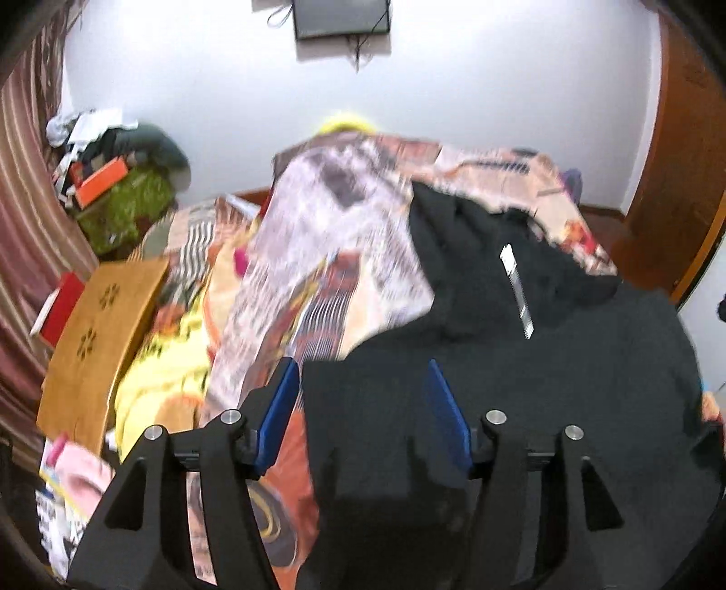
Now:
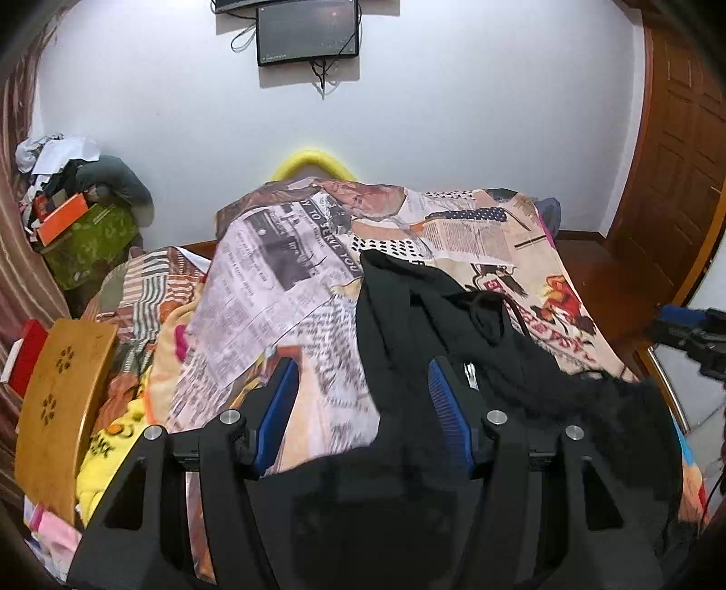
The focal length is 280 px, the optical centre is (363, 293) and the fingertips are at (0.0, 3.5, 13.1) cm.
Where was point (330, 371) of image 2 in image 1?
[385, 271]
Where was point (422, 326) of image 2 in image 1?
[465, 230]
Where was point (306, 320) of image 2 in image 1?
[363, 233]
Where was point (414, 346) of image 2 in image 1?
[461, 243]
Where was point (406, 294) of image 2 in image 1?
[452, 205]
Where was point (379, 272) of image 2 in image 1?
[428, 191]
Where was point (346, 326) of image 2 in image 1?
[400, 232]
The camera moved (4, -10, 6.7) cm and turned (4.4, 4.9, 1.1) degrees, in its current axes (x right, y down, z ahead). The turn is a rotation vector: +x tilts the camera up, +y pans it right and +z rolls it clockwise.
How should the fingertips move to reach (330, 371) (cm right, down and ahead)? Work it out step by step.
Match in image 1: (385, 271)
Lens distortion: small
Without the rotation = (385, 271) rotated by (-4.4, -4.9, -1.1) degrees = (361, 292)
Shift in y = 292 - 371 = -79 px
Pixels from centre = 292 - 293 = -1 px
Depth = (focal length · move down - pixels from centre · move ahead) / shift = (280 · (-10) - (-1) · 6.7) / (-79) = (-2800 - (-6.7)) / (-79) = -2793.3 / (-79) = 35.4 cm
Right of the camera ≈ -4.3 cm
Down from the camera ≈ 10.2 cm
Offset = (right, down, depth) - fingertips = (-4.3, 10.2, 35.4) - (0.0, 3.5, 13.1) = (-4.3, 6.7, 22.3) cm
Between the fingers? no
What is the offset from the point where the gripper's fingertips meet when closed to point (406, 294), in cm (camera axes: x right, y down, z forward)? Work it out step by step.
Match in image 1: (452, 205)
Lens distortion: too large to triangulate
Depth ≈ 31.5 cm
Right of the camera = (x - centre x) · depth / focal length = (406 - 363) · 31.5 / 280 = 4.8 cm
Down from the camera = (y - centre y) · depth / focal length = (294 - 293) · 31.5 / 280 = 0.1 cm
Offset = (right, down, depth) - fingertips = (4.8, 0.1, 31.5) - (0.0, 3.5, 13.1) = (4.8, -3.4, 18.4) cm
Between the fingers? no
